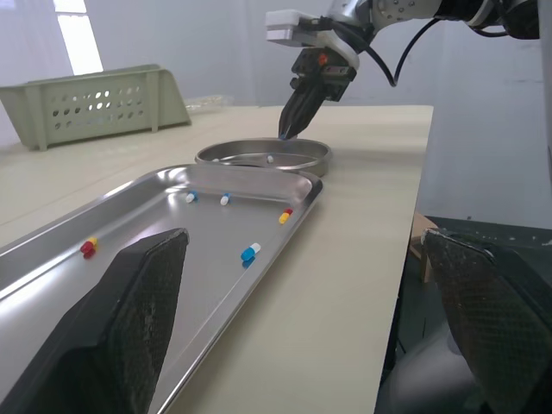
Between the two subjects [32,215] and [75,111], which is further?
[75,111]

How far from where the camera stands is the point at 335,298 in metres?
0.216

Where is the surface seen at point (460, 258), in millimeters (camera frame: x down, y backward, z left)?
(13, -83, -44)

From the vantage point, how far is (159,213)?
1.143 feet

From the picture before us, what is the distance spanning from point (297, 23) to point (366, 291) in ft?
0.937

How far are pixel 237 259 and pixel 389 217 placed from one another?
0.463 ft

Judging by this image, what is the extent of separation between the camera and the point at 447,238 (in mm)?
89

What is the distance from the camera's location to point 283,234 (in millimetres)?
252

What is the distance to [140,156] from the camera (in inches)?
21.28

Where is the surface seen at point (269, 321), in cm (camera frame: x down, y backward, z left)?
(6.8, -20.1, 0.7)

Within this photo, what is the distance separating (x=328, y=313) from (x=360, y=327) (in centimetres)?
2.1

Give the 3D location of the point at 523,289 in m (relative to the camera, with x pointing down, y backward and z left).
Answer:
(0.016, -0.065, -0.046)

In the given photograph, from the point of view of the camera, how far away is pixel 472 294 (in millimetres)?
77

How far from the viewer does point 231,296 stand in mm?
197

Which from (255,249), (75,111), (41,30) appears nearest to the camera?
(255,249)

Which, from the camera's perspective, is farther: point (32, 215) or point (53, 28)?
point (53, 28)

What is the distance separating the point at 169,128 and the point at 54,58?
554mm

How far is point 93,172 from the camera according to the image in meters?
0.494

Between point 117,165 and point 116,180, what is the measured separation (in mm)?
80

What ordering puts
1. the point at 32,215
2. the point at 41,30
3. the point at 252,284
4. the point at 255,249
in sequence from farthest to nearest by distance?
the point at 41,30
the point at 32,215
the point at 255,249
the point at 252,284

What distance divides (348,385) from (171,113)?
25.74 inches

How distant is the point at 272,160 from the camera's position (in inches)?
17.87

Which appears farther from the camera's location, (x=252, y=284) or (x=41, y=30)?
(x=41, y=30)
